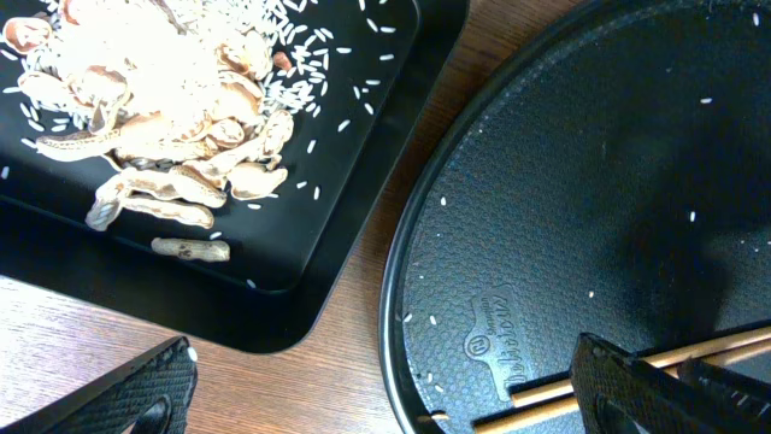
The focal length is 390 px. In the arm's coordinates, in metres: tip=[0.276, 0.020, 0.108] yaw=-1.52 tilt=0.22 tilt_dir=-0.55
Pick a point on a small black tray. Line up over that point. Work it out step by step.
Small black tray: pixel (351, 181)
Going straight down, the gripper lands at: (359, 241)
Error right in the image: about -0.002 m
Error up in the image: about 0.021 m
Image right, in the arm's axes = (cos(yaw), sin(yaw)) = (cos(-1.52), sin(-1.52)) = (0.051, -0.999)
Image up, in the arm's axes = (-sin(yaw), cos(yaw)) = (0.999, 0.051)
Move = error right * image right + error up * image up = -0.002 * (0.051, -0.999) + 0.021 * (0.999, 0.051) = (0.021, 0.003) m
Goal = tip + move = (0.276, 0.020) + (0.021, 0.003) = (0.297, 0.023) m
Distance to move = sqrt(0.021^2 + 0.003^2) = 0.021 m
Lined up to begin with (within 0.02 m)? 0.021 >= 0.02, so no
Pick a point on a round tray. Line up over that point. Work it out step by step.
Round tray: pixel (602, 181)
Going straight down, the gripper lands at: (359, 241)
Error right in the image: about 0.141 m
Error up in the image: about 0.019 m
Image right, in the arm's axes = (cos(yaw), sin(yaw)) = (cos(-1.52), sin(-1.52)) = (0.051, -0.999)
Image up, in the arm's axes = (-sin(yaw), cos(yaw)) = (0.999, 0.051)
Move = error right * image right + error up * image up = 0.141 * (0.051, -0.999) + 0.019 * (0.999, 0.051) = (0.026, -0.140) m
Goal = tip + move = (0.276, 0.020) + (0.026, -0.140) = (0.302, -0.120) m
Distance to move = sqrt(0.026^2 + (-0.140)^2) = 0.142 m
Lined up to begin with (within 0.02 m)? 0.142 >= 0.02, so no
